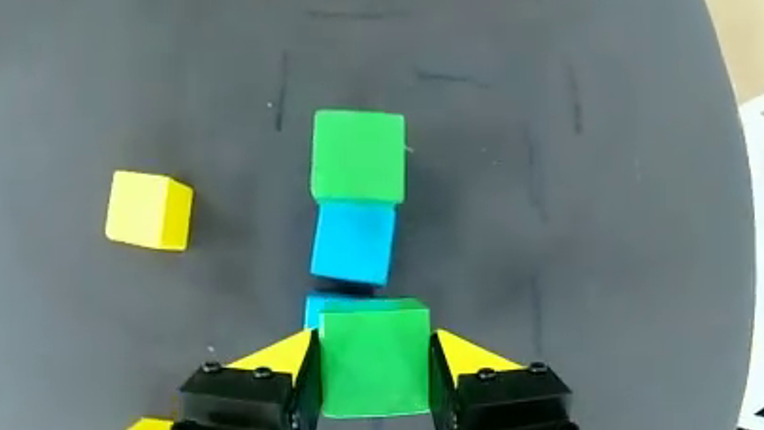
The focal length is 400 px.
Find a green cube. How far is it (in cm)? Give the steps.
Pixel: (359, 165)
Endpoints: (314, 155), (404, 157)
Size in pixels = √((404 − 314)² + (157 − 155)²) = 90 px
True size ≈ 3.0 cm
Depth = focal length × true size / size in pixels = 400 × 3.0 / 90 = 13.3 cm
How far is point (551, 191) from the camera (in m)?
0.20
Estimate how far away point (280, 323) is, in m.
0.17
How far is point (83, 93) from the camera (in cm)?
18.1
